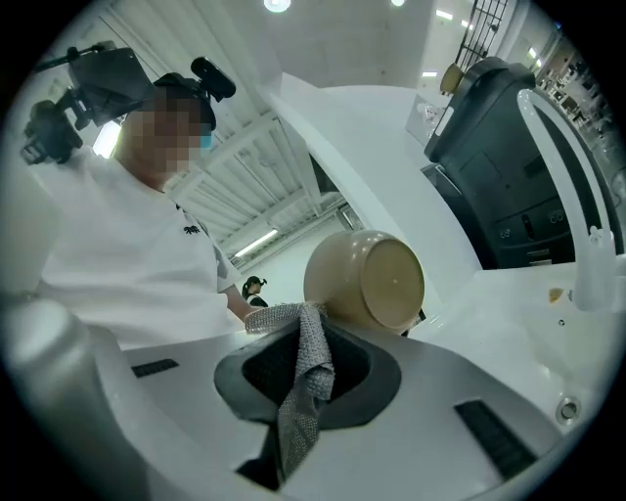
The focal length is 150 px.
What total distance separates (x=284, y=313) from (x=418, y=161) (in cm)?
208.4

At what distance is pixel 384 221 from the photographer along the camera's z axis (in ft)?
1.787

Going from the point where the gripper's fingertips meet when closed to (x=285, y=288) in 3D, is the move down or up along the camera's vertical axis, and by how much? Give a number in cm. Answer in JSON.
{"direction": "down", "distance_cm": 102.1}

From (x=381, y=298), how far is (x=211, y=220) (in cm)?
296.0

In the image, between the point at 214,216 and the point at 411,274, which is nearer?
the point at 411,274

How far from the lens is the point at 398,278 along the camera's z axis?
9.5 centimetres

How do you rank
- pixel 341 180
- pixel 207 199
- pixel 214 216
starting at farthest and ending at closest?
pixel 214 216 > pixel 207 199 > pixel 341 180

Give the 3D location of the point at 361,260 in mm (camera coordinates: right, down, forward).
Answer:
(30, 9, 89)

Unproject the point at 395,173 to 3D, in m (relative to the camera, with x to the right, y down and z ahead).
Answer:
(0.321, -0.281, 0.494)

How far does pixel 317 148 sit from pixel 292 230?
118.58 inches

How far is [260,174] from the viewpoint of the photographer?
6.782ft

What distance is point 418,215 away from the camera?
18.02 inches

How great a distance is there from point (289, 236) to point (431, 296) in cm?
343.9

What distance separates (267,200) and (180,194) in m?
1.534

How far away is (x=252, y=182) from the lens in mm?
2122

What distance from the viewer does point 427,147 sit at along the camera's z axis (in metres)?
0.451

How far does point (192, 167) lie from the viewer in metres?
1.337

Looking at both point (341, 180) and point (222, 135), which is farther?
point (222, 135)

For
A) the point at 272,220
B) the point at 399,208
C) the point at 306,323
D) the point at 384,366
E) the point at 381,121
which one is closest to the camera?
the point at 384,366

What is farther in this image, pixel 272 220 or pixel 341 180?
pixel 272 220

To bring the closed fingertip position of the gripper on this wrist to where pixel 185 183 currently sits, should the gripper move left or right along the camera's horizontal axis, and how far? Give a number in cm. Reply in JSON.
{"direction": "left", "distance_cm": 154.4}

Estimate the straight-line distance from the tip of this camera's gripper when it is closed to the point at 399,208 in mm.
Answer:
521

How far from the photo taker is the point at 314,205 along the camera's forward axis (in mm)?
3351

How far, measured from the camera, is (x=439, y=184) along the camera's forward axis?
0.735 metres

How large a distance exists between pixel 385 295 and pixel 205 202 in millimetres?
2588

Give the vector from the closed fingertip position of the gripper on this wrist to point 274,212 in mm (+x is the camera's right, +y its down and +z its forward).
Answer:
(-785, -741, 2832)

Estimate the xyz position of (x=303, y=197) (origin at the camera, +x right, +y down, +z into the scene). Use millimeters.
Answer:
(-186, -996, 2901)
